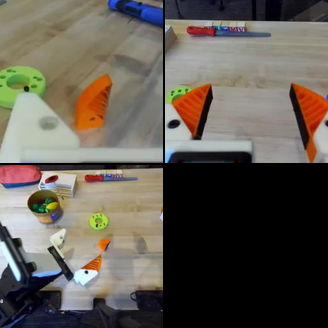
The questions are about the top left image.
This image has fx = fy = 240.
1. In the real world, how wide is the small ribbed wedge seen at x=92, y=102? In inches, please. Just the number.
1.7
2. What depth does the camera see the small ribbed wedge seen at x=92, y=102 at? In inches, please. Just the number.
12.4
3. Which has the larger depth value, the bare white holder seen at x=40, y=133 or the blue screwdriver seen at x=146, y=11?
blue screwdriver
